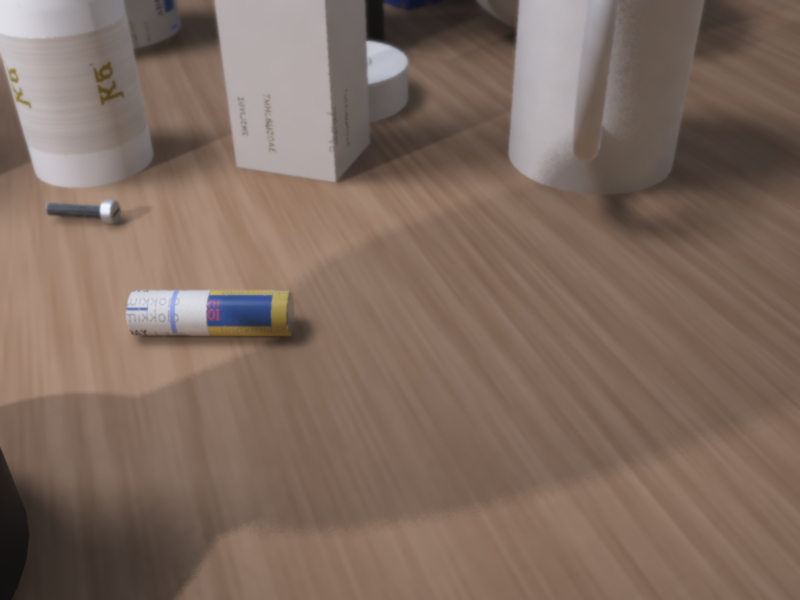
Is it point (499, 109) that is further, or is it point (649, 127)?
point (499, 109)

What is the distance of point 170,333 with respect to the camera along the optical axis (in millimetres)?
264

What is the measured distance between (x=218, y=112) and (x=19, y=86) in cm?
10.3

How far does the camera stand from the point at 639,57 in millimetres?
311

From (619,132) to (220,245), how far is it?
158 mm

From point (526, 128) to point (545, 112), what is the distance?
14 mm

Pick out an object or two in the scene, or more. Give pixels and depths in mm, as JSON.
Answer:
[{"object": "battery", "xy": [210, 313], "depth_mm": 260}]

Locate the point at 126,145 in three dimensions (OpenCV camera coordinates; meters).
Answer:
(-0.114, -0.064, 0.353)

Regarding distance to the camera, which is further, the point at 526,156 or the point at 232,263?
the point at 526,156

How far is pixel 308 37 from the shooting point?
32.0 centimetres

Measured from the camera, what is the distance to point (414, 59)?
18.62 inches

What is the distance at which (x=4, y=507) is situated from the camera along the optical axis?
0.606ft

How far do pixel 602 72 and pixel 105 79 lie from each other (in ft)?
0.627

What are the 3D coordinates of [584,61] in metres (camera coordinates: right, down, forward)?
(0.061, -0.078, 0.279)

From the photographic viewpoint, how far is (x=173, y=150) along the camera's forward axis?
0.381m

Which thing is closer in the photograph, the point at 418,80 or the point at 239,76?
the point at 239,76

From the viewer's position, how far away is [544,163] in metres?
0.346

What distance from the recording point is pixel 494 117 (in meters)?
0.407
